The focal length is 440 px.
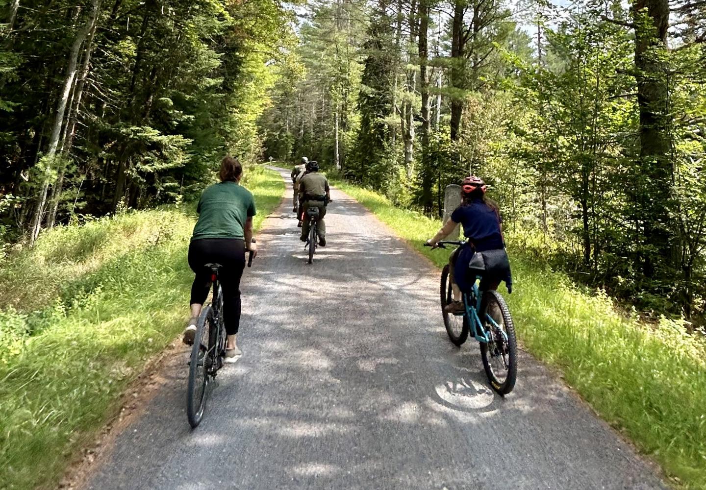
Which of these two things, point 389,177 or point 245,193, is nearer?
point 245,193

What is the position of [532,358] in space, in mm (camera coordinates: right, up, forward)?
(1822, -1151, 4504)

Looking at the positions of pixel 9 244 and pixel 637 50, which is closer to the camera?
pixel 637 50

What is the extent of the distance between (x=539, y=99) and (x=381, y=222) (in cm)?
681

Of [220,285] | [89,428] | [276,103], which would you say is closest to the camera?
[89,428]

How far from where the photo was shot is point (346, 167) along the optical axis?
37531mm

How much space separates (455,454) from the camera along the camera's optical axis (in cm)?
293

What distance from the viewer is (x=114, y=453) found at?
288 cm

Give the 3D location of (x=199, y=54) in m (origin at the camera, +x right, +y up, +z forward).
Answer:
(-4.36, 5.42, 12.64)

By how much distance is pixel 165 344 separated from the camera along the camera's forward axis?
457 cm

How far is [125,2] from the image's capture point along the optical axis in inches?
479

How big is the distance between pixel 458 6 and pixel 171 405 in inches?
565

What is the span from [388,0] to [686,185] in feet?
46.4

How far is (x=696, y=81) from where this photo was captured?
7258 mm

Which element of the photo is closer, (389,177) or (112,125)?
(112,125)

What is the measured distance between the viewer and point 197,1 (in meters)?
11.9

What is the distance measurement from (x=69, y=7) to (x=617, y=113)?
1109 cm

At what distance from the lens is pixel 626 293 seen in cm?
798

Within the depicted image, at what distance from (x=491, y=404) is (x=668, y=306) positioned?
5268mm

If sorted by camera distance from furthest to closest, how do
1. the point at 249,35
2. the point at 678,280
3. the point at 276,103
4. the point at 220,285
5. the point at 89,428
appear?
the point at 276,103 → the point at 249,35 → the point at 678,280 → the point at 220,285 → the point at 89,428

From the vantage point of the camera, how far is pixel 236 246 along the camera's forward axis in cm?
356

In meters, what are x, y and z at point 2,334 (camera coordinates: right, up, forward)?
(-3.34, -0.85, 4.22)

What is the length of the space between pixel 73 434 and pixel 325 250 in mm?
7072
